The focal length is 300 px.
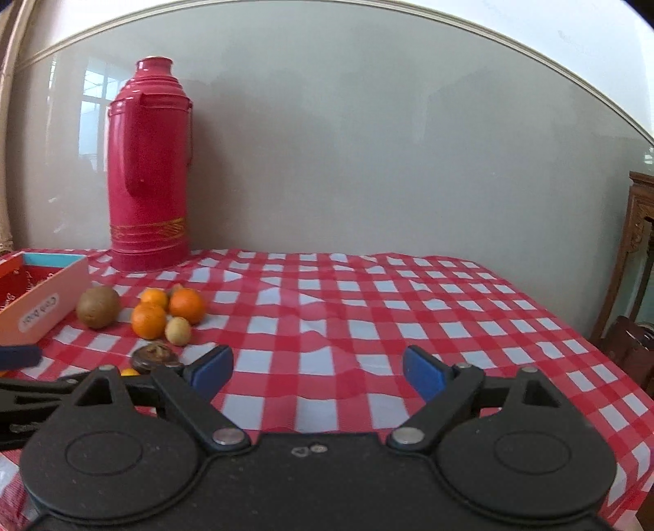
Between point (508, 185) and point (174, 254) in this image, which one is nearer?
point (174, 254)

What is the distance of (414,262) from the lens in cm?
55.7

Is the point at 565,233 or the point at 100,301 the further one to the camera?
the point at 565,233

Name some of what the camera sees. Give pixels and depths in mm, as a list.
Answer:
- checked cloth [368,310]: 362 mm

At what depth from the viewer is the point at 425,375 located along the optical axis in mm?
109

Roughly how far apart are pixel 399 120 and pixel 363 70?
12.2cm

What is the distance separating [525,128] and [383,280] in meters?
0.514

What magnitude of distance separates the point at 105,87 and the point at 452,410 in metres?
0.770

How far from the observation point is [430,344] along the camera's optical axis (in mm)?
299

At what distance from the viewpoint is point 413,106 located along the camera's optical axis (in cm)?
50.6

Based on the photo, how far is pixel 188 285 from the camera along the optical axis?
0.401m

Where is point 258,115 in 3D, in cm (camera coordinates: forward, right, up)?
(50.3, -11.3, 29.9)

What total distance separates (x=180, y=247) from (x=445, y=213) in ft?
1.671

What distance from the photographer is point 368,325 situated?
0.331 m

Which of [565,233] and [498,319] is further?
[565,233]

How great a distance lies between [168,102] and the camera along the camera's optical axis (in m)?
0.367

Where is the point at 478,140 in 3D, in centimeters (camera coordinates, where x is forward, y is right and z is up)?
(53.0, 33.3, 28.6)

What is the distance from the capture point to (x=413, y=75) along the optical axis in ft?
1.586
